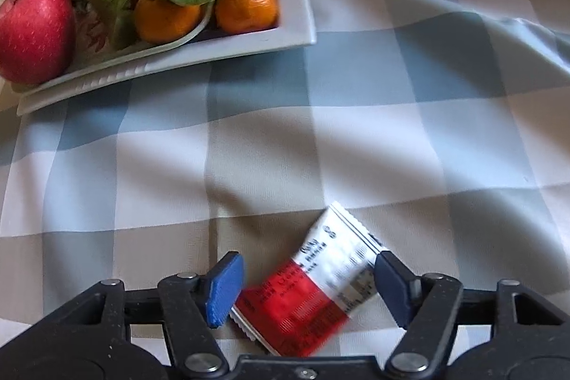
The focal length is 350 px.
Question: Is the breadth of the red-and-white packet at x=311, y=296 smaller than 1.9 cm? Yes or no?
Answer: No

